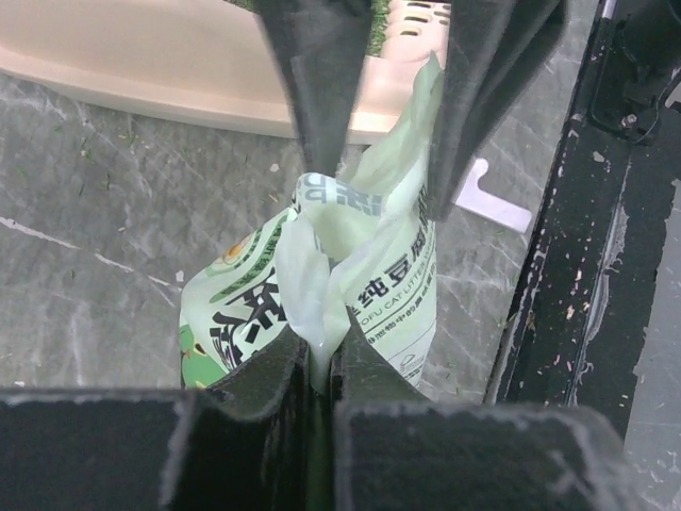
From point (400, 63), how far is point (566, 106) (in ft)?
0.72

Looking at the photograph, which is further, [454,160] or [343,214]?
[454,160]

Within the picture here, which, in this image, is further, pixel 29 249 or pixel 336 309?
pixel 29 249

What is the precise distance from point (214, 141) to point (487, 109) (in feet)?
0.90

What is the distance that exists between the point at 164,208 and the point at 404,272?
0.27 metres

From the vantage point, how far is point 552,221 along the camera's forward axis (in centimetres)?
39.7

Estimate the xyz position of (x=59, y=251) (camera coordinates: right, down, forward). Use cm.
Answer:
(-20.7, -0.3, 34.0)

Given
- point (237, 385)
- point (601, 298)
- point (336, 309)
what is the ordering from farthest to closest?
point (601, 298)
point (336, 309)
point (237, 385)

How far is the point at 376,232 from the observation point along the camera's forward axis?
11.9 centimetres

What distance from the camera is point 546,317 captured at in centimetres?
38.0

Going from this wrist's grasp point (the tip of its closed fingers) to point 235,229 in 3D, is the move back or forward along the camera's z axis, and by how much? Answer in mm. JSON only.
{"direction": "forward", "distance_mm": 210}

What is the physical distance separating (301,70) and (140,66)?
17.1 cm

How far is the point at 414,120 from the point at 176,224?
267 millimetres

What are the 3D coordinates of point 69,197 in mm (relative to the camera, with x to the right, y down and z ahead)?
(-204, -44, 348)

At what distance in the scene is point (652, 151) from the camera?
42.1 cm

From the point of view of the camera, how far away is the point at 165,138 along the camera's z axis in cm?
36.6

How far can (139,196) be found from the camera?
13.97 inches

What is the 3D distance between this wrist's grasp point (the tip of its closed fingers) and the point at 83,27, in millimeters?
222

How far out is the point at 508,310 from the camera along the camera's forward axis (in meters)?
0.38

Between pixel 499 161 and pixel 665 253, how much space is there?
0.565 feet

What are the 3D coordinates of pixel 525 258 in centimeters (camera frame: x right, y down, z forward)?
(15.9, 0.2, 39.1)

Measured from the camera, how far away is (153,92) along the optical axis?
28.4cm

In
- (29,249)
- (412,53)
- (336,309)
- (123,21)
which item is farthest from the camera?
(29,249)

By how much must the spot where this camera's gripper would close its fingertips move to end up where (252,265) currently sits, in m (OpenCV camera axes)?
(-0.026, -0.015, 0.005)

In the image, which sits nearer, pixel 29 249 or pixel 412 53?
pixel 412 53

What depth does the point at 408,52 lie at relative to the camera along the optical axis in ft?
1.01

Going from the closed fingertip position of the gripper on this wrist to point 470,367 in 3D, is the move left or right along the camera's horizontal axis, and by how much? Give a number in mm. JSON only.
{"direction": "right", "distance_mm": 108}
